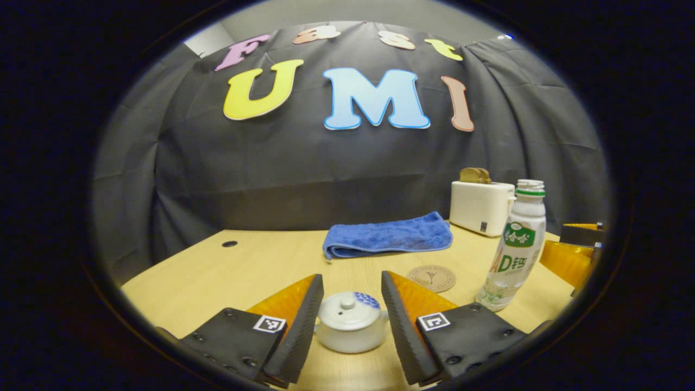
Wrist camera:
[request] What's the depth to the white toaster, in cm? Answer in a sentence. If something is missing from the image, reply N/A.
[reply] It's about 37.8 centimeters away.
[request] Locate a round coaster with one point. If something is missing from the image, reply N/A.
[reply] (x=432, y=277)
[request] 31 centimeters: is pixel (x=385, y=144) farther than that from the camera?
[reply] Yes.
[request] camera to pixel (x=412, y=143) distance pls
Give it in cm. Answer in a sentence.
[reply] It's 54.9 centimeters away.
